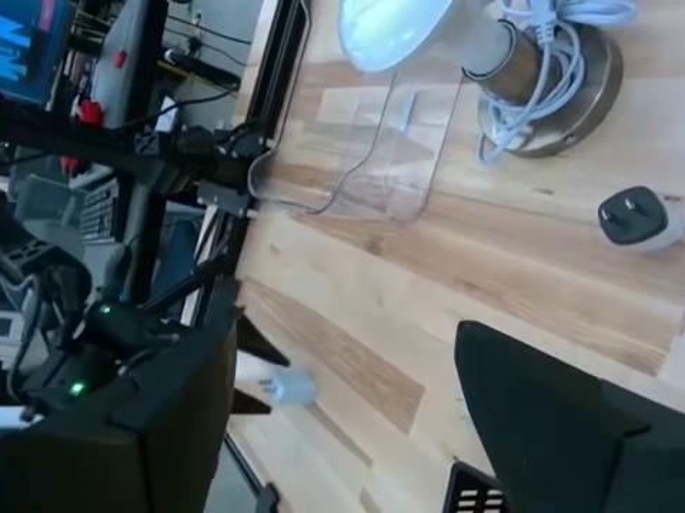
When you look at this photo, can you tell me which of the two, the surface at (x=500, y=419) or the surface at (x=22, y=69), is positioned farther away from the camera that took it?
=> surface at (x=22, y=69)
When you look at this photo, can you tell me which of the two, the surface at (x=670, y=492) or the surface at (x=460, y=128), is positioned farther away from the camera that took it?
=> surface at (x=460, y=128)
When you look at this photo, can you tell me which of the two, the surface at (x=366, y=456) or the surface at (x=604, y=443), is positioned farther away from the camera that took it?
=> surface at (x=366, y=456)
How far off is the surface at (x=82, y=187) from whoever took this picture, in inches? Number only.
=> 47.7
How far off is the surface at (x=500, y=419) from the surface at (x=460, y=128), in inches? Number only.
=> 14.5
